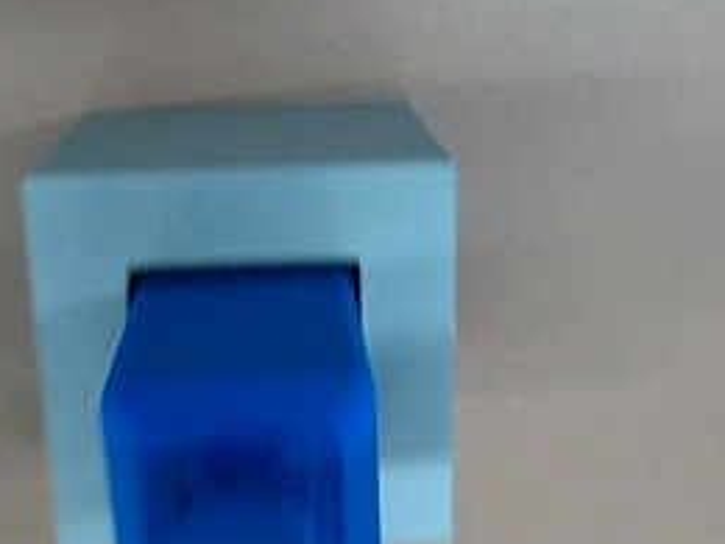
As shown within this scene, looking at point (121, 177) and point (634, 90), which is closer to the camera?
point (121, 177)

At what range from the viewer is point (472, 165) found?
30.0 cm

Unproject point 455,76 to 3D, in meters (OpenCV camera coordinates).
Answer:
(0.025, -0.053, 0.292)

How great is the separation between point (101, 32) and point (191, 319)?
0.11 m

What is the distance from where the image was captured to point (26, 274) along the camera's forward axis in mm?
301

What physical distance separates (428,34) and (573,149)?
5.2 centimetres

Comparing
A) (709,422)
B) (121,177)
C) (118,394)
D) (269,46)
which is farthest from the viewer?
(709,422)

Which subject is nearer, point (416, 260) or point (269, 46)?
point (416, 260)

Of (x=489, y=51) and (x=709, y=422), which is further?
(x=709, y=422)

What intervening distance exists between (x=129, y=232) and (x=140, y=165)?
1.5 centimetres

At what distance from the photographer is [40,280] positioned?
0.735 ft

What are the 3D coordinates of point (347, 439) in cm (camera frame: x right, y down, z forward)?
(-0.3, 2.8, 18.4)

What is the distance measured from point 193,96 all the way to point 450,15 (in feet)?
0.24

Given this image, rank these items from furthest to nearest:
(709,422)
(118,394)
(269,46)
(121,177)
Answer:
(709,422) > (269,46) > (121,177) > (118,394)

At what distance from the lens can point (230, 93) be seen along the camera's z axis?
289mm

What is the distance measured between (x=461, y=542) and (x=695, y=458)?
7.5 cm

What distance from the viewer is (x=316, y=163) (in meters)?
0.23

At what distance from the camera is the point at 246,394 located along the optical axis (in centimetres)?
18.0

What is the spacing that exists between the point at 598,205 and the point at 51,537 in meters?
0.19

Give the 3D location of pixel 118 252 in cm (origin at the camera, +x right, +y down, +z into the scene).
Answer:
(-5.1, -0.4, 22.3)

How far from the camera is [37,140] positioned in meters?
0.29

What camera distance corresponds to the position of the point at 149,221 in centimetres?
22.1

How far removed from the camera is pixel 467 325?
1.033 feet
